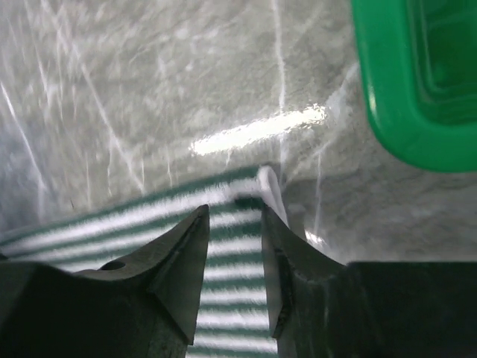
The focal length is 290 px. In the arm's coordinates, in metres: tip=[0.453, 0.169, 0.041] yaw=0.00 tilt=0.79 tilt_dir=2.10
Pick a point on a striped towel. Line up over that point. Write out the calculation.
Striped towel: pixel (232, 320)
Where the gripper would land: (249, 204)
Error right in the picture ≈ -0.015 m
Error up in the picture ≈ -0.084 m
Picture right, in the arm's axes = (cos(yaw), sin(yaw)) = (cos(0.00), sin(0.00)) = (1.000, 0.000)
Picture up, in the arm's axes = (-sin(yaw), cos(yaw)) = (0.000, 1.000)
Move = error right × picture right + error up × picture up = -0.015 × (1.000, 0.000) + (-0.084) × (0.000, 1.000) = (-0.015, -0.084) m
Target = tip + move = (0.453, 0.169) + (-0.015, -0.084) = (0.438, 0.085) m
Length of the move = √((-0.015)² + (-0.084)²) = 0.085 m
Already lined up (within 0.02 m)? 0.085 ≥ 0.02, so no
